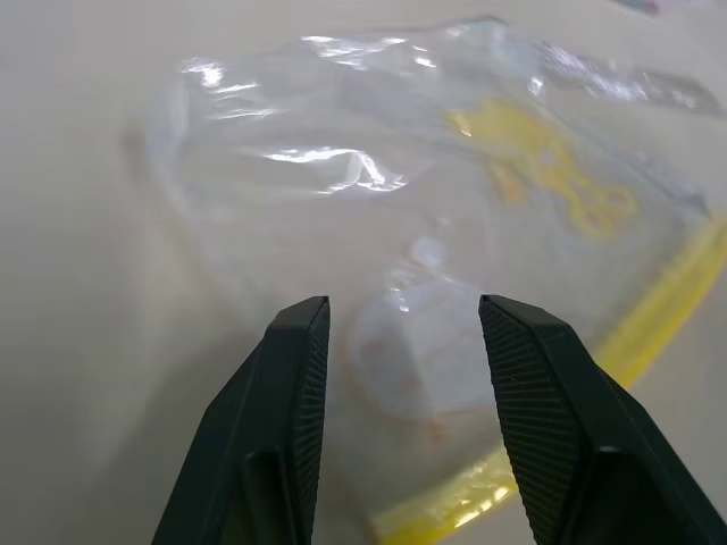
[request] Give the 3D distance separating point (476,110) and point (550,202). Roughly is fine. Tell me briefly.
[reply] Looks like 5 cm.
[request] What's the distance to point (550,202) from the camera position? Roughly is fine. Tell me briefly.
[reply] Point (550,202) sits about 18 cm away.
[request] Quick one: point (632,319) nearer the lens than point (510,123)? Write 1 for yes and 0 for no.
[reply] 1
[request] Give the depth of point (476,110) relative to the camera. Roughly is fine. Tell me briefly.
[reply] 19 cm, roughly.
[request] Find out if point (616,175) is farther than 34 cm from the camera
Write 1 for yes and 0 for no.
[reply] 0
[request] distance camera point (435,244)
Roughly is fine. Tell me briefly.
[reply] 15 cm or so.
